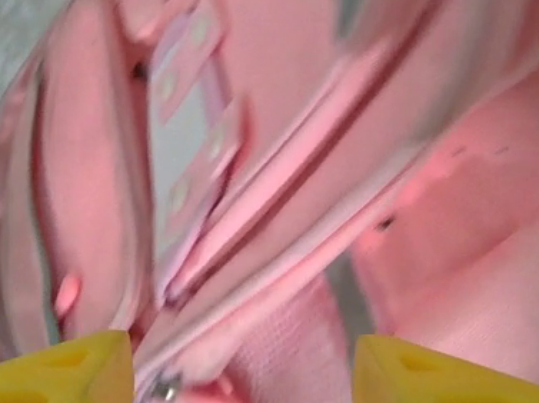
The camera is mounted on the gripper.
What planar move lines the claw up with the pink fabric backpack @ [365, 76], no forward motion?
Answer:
Move 0.028m to the right and 0.031m up.
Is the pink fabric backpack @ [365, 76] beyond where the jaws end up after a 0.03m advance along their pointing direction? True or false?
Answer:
True
